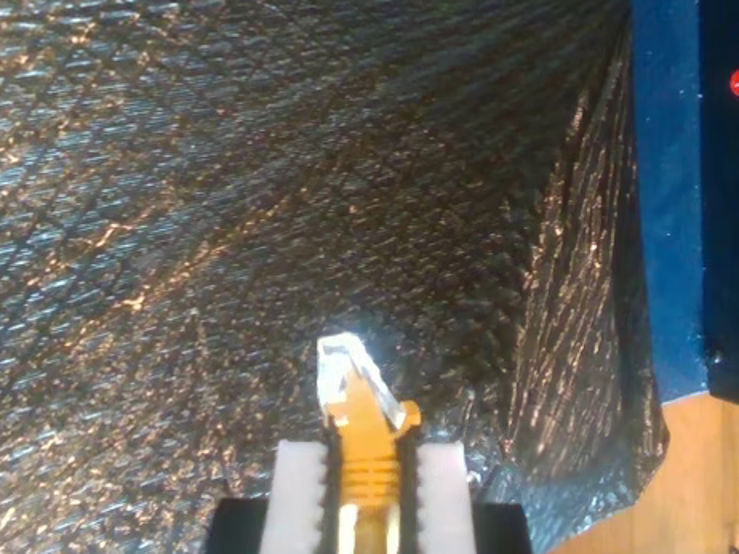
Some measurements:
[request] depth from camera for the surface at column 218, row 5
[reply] 28.5 cm
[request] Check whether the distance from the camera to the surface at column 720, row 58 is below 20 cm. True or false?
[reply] false
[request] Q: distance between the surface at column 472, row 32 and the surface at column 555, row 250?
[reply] 8.3 cm
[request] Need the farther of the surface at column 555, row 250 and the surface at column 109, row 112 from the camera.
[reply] the surface at column 555, row 250
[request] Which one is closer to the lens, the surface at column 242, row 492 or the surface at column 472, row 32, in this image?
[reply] the surface at column 242, row 492
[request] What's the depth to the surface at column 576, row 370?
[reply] 36.0 cm
